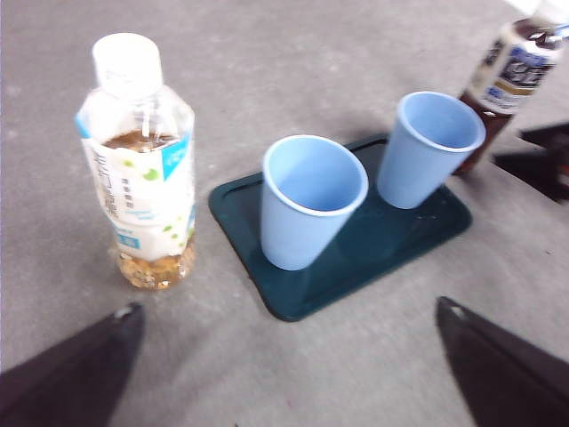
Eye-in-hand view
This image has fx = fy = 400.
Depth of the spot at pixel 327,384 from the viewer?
33.3 cm
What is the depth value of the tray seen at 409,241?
43.4 cm
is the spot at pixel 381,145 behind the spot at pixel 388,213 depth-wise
yes
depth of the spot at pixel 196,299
35.3 cm
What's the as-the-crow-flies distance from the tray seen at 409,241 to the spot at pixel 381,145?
14.7 cm
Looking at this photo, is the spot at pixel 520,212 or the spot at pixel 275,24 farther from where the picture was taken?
the spot at pixel 275,24
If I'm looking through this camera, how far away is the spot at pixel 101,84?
20.4 cm
